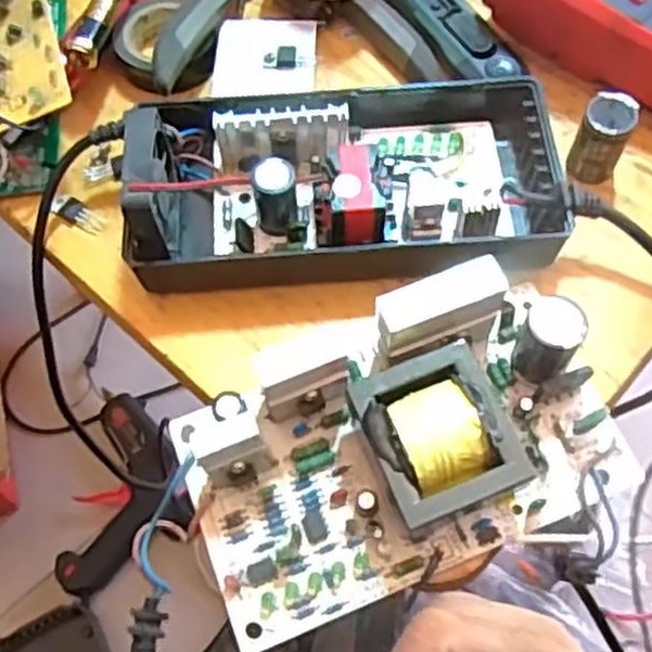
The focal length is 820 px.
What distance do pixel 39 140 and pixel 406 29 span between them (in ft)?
0.600

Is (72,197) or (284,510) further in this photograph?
(72,197)

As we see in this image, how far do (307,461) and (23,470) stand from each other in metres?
0.657

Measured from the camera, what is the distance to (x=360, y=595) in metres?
0.295

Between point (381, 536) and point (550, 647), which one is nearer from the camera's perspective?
point (550, 647)

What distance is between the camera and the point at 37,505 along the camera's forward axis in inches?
34.55

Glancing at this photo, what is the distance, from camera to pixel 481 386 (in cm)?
29.0

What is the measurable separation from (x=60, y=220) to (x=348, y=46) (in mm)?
167

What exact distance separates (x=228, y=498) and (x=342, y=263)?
0.348 ft

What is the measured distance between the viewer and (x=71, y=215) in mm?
368

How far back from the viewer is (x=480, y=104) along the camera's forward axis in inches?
14.82

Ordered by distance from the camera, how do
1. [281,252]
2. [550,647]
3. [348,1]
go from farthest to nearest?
1. [348,1]
2. [281,252]
3. [550,647]

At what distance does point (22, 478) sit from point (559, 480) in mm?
708

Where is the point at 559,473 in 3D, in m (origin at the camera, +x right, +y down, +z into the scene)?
(0.087, 0.055, 0.307)

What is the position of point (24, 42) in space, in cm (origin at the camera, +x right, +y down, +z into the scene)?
(-13.6, -12.8, 36.5)

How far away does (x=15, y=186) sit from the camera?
37.4 centimetres

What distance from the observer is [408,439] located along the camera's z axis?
0.905 ft

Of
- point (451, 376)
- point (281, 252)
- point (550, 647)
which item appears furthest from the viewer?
point (281, 252)

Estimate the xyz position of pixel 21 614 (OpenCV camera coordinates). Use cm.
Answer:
(-30.3, 28.7, 83.8)

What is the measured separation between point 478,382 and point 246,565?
0.349 ft

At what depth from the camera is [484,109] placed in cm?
37.7

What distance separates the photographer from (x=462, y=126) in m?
0.366

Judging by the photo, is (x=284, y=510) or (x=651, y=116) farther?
(x=651, y=116)
